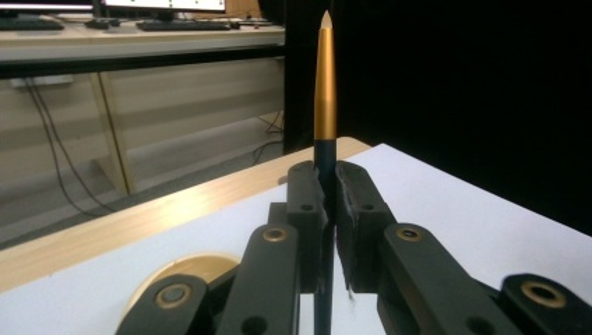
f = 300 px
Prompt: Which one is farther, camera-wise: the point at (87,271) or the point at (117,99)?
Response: point at (117,99)

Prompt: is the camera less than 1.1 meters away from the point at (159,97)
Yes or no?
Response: No

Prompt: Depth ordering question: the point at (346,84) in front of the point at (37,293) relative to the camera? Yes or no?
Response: No

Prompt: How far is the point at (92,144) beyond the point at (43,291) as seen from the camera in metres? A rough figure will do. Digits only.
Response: 1.0

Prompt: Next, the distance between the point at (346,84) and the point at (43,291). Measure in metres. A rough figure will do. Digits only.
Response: 1.3

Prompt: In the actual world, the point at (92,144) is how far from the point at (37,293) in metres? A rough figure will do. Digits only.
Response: 1.2

